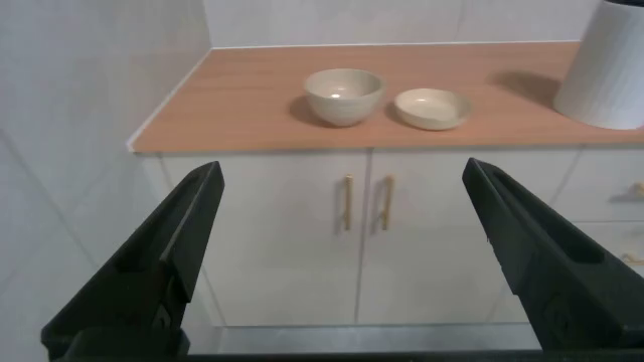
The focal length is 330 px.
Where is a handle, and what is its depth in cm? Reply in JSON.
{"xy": [389, 182], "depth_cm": 60.3}
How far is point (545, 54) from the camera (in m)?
0.886
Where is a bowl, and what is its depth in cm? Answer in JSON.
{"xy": [345, 91], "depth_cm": 62.6}
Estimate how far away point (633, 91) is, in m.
0.531
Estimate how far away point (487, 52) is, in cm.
90.5
